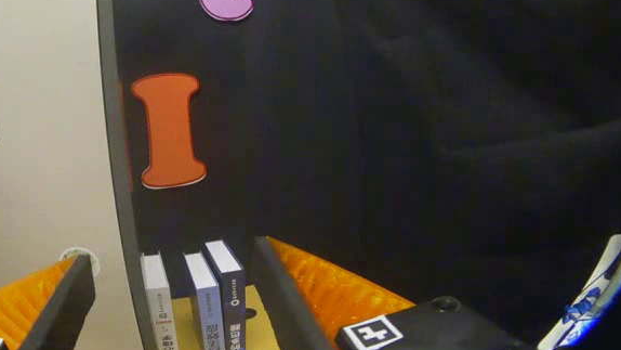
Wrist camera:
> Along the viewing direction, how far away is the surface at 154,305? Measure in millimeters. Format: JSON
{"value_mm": 436}
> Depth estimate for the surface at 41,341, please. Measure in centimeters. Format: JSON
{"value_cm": 6.8}
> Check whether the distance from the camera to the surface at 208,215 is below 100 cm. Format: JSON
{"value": true}
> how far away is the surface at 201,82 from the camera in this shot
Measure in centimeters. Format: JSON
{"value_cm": 76.3}
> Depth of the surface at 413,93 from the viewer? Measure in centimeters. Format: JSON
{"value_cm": 91.7}
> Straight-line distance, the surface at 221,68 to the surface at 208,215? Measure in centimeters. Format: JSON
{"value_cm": 41.3}
